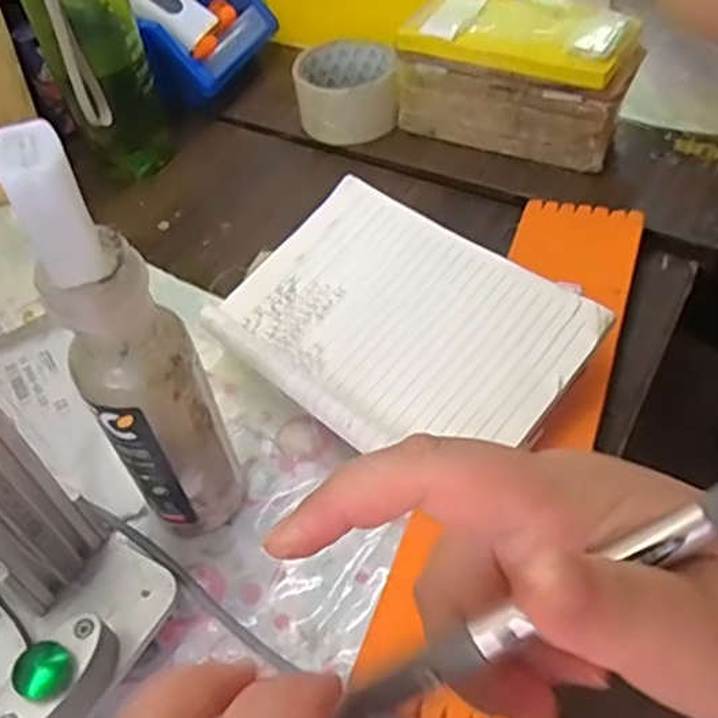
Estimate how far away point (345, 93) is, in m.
0.591
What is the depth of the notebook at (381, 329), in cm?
44.4
